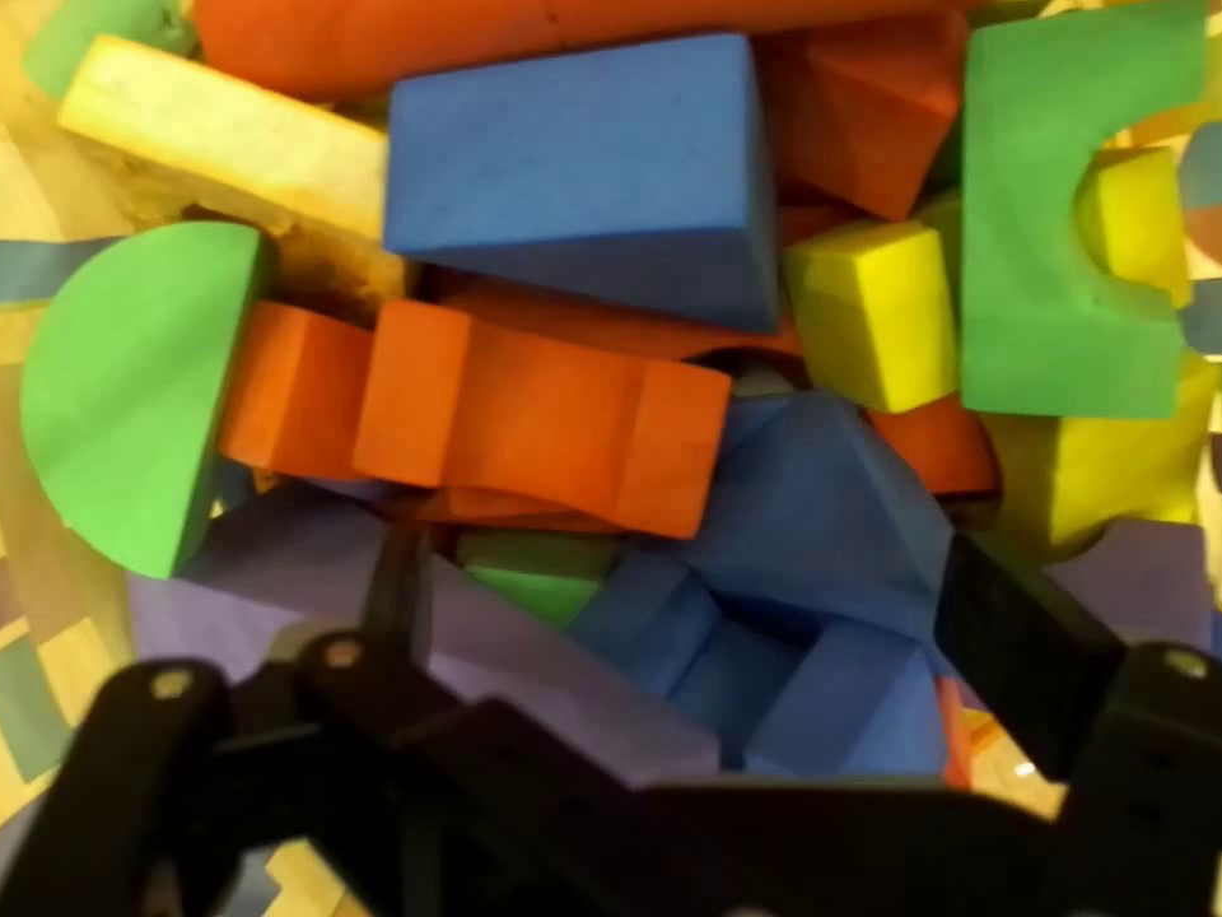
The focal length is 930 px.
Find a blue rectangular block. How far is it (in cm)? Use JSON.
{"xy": [582, 161], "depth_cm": 17.5}
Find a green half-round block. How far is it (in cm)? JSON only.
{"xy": [130, 395], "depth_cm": 20.1}
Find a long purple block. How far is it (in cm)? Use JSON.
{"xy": [532, 648], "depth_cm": 20.5}
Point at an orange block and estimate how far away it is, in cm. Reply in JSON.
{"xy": [545, 422], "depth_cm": 20.5}
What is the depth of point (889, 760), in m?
0.181
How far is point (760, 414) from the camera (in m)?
0.228
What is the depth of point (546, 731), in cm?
9.3
